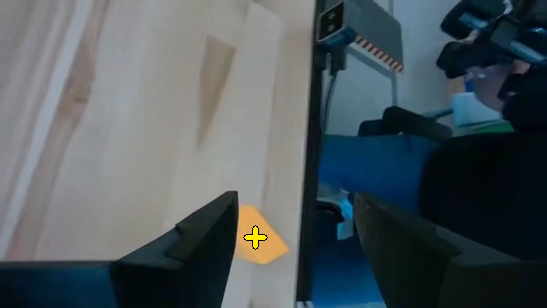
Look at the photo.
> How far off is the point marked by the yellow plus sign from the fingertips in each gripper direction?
left: 28mm; down: 95mm; forward: 109mm
